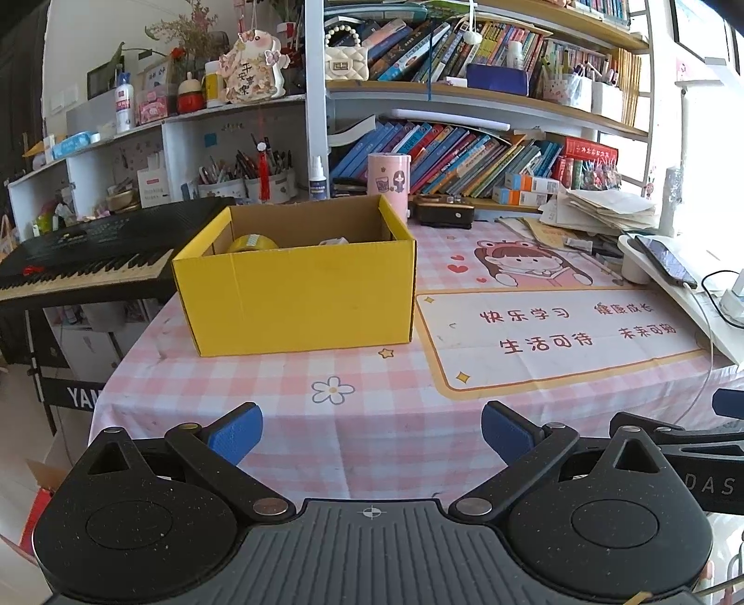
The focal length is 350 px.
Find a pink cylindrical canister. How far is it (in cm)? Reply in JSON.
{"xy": [388, 171], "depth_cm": 62.0}
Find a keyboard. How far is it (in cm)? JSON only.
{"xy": [117, 257], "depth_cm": 60.2}
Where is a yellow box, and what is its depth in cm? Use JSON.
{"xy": [303, 295], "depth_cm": 32.5}
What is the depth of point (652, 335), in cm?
38.2
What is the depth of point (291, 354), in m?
0.357
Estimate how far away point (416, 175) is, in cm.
81.6
